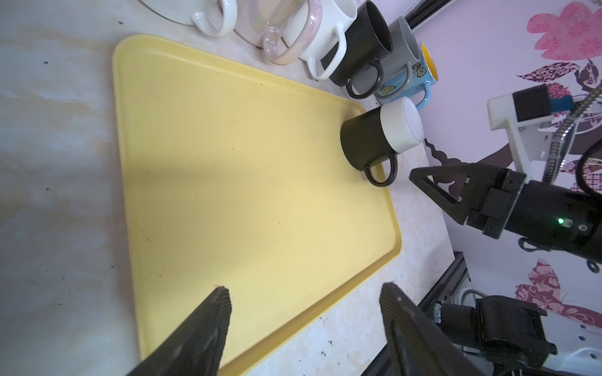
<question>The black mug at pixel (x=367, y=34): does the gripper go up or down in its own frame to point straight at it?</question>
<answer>up</answer>
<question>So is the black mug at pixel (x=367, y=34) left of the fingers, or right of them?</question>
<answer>right</answer>
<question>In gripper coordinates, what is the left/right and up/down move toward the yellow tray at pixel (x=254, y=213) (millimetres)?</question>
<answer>left by 49 mm; down by 38 mm</answer>
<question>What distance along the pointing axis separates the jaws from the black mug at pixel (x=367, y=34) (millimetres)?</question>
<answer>306 mm</answer>
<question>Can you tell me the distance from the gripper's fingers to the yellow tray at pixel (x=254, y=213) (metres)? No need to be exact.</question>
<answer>0.13 m</answer>
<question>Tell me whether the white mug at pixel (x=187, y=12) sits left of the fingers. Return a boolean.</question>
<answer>true</answer>
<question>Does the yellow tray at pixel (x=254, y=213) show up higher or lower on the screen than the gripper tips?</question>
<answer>higher</answer>
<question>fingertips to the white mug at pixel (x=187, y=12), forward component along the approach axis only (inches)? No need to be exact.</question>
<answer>8 in</answer>
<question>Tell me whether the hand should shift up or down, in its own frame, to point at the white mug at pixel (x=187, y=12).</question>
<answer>up</answer>
